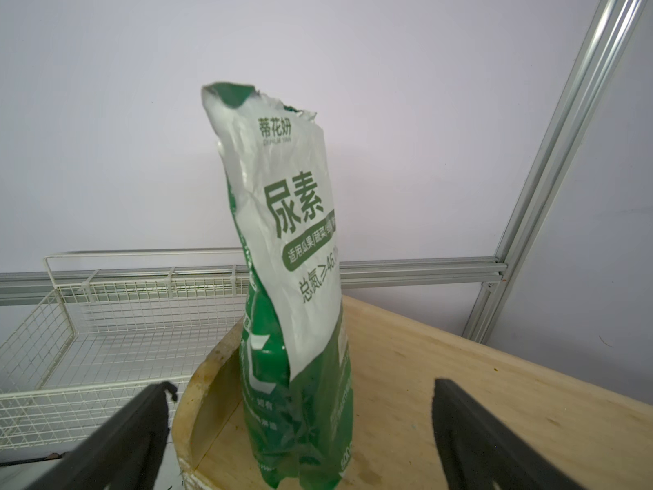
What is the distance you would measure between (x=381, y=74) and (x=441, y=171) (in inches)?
6.32

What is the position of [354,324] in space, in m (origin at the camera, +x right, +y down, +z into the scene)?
(0.027, 0.075, 0.287)

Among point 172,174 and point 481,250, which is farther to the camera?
point 481,250

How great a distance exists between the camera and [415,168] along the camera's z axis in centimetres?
41.2

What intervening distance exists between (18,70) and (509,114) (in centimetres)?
59.4

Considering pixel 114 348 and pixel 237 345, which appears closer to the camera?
pixel 237 345

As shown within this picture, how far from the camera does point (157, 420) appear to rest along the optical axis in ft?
0.28

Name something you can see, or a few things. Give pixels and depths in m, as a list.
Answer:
- fertilizer bag (291, 254): 0.118 m

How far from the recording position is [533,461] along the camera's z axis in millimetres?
69

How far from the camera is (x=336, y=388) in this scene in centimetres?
14.8

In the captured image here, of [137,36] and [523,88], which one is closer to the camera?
[137,36]

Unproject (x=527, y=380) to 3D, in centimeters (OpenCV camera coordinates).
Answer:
(17.1, 10.9, 26.0)

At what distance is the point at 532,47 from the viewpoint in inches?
14.77

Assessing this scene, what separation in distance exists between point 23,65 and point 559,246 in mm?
712

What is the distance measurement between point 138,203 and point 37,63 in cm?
15.9

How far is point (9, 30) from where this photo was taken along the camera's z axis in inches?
9.09

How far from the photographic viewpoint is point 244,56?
29.5cm

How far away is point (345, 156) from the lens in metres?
0.38
